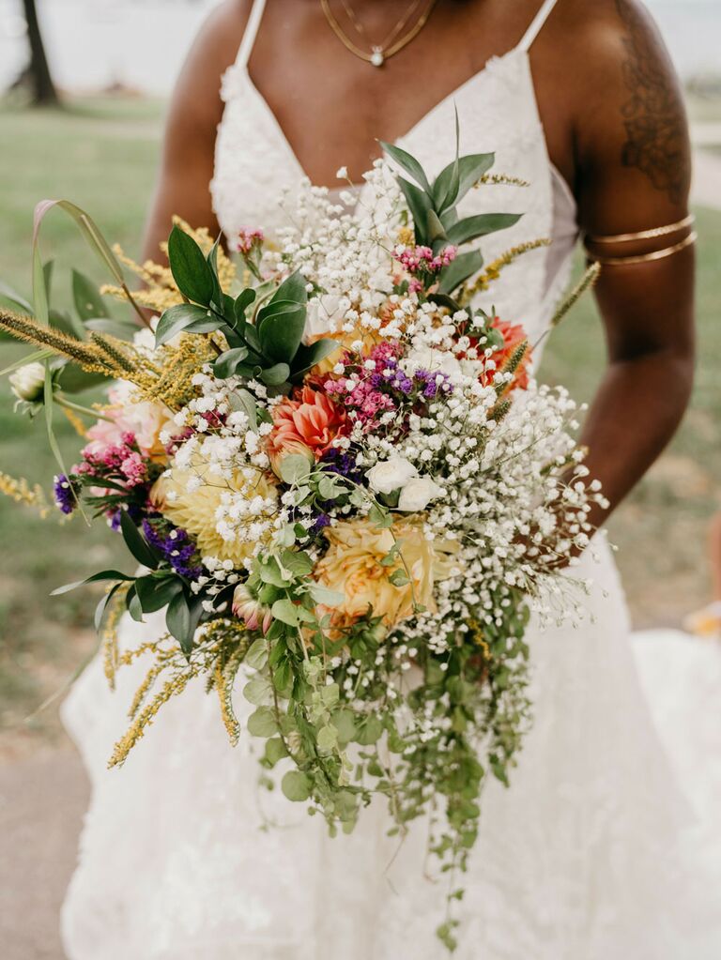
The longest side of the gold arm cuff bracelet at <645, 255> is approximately 0.099 m.
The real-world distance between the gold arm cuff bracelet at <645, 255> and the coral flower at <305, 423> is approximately 0.483 m.
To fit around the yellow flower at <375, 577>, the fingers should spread 0.100 m.
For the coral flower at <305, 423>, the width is 0.058 m.
